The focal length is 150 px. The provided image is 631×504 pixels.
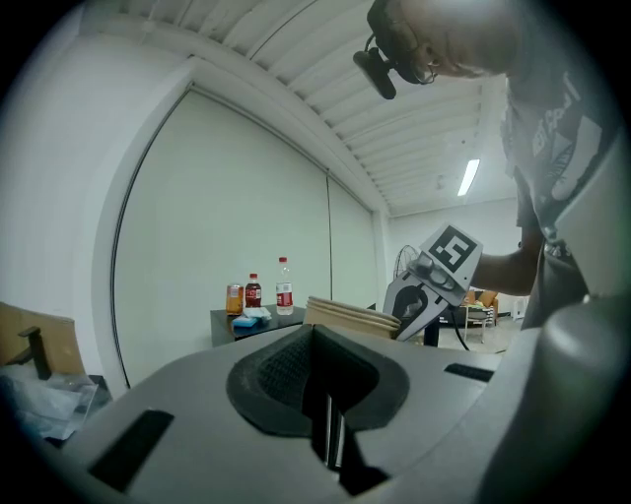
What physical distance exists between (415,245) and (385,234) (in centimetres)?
93.3

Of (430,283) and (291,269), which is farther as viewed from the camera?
(291,269)

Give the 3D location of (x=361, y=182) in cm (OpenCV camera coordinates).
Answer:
(79.2, -117.8, 234.2)

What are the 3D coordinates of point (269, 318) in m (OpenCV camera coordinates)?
(-0.149, 0.223, 0.454)

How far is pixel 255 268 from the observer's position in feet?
3.21

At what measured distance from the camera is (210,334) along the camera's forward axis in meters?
0.68

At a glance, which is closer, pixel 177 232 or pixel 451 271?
pixel 451 271

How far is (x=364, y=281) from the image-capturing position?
240.2cm

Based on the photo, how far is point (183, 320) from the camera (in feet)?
1.94

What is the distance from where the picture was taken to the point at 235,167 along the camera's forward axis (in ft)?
3.03

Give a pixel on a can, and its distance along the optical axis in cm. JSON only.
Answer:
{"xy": [235, 299], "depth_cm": 49.8}

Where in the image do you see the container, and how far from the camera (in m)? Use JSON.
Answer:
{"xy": [351, 315], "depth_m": 0.202}

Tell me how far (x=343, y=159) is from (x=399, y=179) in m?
1.47

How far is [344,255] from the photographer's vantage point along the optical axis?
1975mm

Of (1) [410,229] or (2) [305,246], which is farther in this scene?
(1) [410,229]

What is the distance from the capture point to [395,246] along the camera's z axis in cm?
360.6

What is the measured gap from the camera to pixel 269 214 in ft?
3.69

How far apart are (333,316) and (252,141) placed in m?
1.46

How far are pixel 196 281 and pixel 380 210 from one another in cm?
352.3
